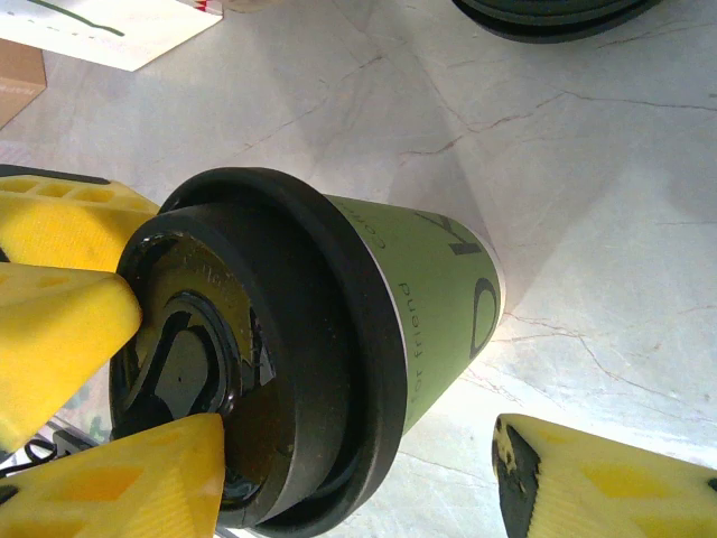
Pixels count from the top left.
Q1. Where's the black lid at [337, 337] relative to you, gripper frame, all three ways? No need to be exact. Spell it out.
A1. Left: zero centimetres / up: three centimetres / back: one centimetre.

